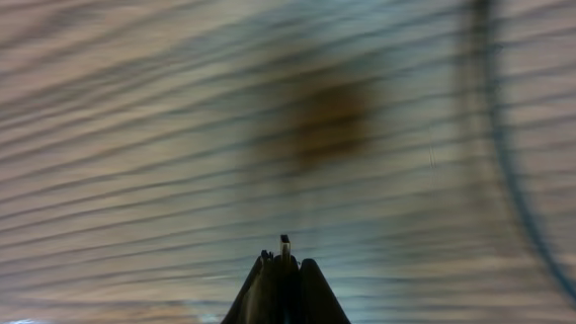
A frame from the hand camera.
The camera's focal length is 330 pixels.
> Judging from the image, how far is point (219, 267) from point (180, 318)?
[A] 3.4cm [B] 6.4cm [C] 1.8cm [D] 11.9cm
[A] 3.4cm
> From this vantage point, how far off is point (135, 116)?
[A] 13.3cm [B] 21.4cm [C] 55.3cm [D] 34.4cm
[A] 13.3cm
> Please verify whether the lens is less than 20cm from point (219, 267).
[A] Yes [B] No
[A] Yes
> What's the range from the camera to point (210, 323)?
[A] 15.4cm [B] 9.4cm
[A] 15.4cm
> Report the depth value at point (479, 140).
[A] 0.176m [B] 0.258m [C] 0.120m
[C] 0.120m
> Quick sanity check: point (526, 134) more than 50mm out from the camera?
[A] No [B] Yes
[B] Yes
